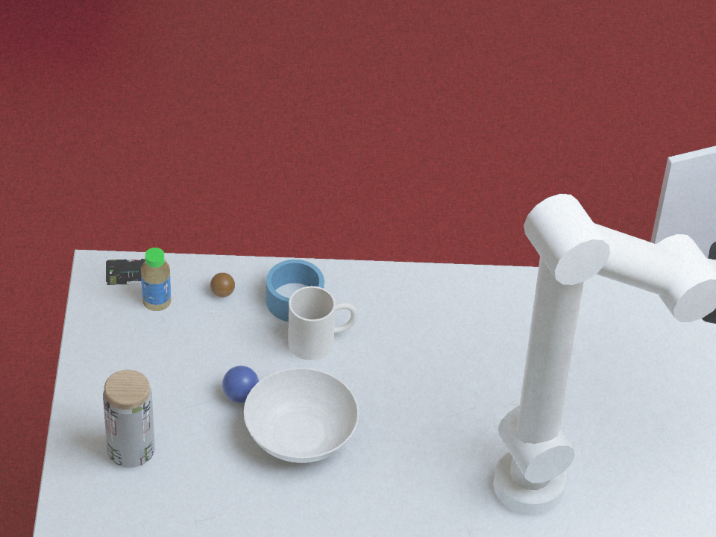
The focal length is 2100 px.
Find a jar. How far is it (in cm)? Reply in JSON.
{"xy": [128, 418], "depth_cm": 301.5}
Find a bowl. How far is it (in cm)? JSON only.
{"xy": [301, 414], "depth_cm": 318.3}
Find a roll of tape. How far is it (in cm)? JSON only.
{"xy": [288, 276], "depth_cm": 335.4}
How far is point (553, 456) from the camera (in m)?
2.994
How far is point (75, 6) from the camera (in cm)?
493.1
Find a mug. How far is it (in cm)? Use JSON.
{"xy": [315, 322], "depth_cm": 319.6}
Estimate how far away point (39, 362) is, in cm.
419.3
